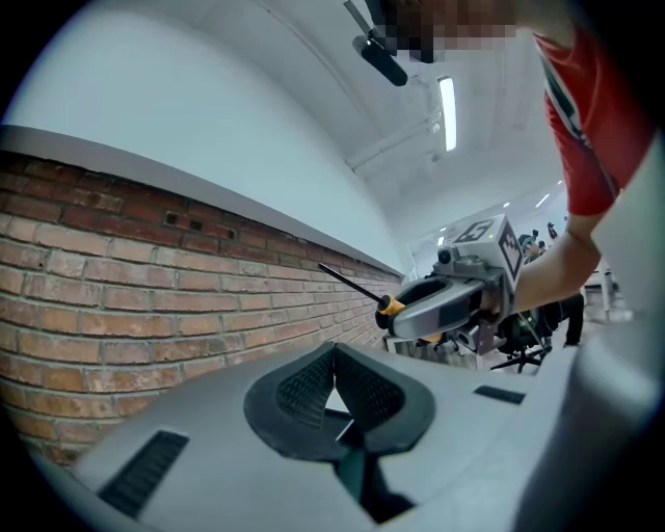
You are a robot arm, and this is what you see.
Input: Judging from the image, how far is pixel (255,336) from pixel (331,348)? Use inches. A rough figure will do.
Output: approx. 18 inches
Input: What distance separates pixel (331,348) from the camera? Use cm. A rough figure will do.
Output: approx. 10 centimeters
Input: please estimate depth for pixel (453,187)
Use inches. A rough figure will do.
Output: approx. 101 inches
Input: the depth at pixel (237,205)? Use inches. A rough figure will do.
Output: approx. 17 inches
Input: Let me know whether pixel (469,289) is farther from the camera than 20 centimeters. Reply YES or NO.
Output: NO
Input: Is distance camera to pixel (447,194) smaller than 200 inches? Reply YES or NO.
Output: YES
